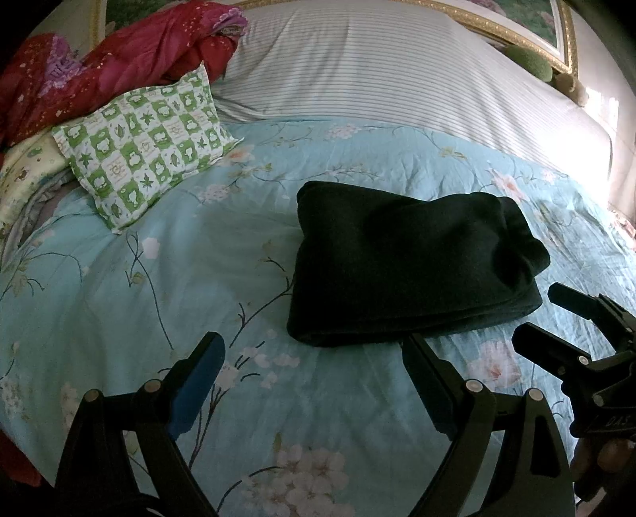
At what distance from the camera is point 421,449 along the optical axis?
0.387 feet

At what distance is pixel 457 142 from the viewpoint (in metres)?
0.46

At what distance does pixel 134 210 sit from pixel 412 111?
621mm

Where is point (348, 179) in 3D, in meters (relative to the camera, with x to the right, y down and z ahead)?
(0.057, -0.140, 0.376)

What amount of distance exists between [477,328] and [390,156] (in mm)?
363

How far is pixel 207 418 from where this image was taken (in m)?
0.14

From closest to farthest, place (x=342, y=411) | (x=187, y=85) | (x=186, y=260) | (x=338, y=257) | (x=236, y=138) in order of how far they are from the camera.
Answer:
(x=342, y=411), (x=338, y=257), (x=186, y=260), (x=187, y=85), (x=236, y=138)

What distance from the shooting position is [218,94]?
0.51 meters

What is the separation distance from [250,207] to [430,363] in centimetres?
29.8

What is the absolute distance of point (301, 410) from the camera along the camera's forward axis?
146 millimetres

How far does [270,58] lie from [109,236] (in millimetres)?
522

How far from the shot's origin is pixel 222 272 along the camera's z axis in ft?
0.79

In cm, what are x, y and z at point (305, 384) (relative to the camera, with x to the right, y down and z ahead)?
(-0.5, 8.4, 16.1)

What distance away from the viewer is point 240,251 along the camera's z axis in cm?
26.2

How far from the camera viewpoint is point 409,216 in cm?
20.8

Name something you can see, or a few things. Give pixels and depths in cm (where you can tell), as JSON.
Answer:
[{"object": "crumpled red quilt", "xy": [119, 60]}, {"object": "dark pants", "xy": [410, 259], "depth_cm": 18.3}, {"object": "striped sheet", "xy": [378, 68], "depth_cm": 41.2}, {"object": "light blue floral bedspread", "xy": [159, 278], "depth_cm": 22.7}]

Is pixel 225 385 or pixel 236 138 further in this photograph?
pixel 236 138

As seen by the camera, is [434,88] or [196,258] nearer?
[196,258]
